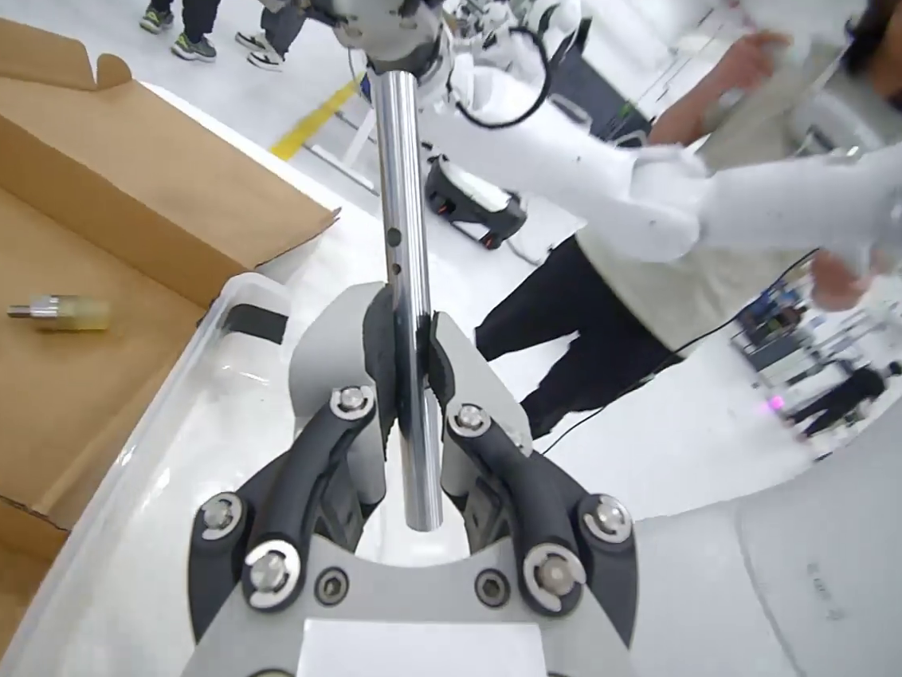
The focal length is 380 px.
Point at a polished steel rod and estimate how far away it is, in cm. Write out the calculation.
Pixel: (401, 155)
Edges: (392, 72), (426, 531)
Apparent span = sqrt((426 - 392)^2 + (531 - 72)^2) = 460 px
True span ≈ 15.3 cm
Depth = focal length * true span / apparent span = 380 * 15.3 / 460 = 12.6 cm
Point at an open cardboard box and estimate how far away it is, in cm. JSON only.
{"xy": [115, 155], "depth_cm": 33.8}
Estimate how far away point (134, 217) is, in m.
0.311
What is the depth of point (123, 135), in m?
0.378
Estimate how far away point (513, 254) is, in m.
2.849
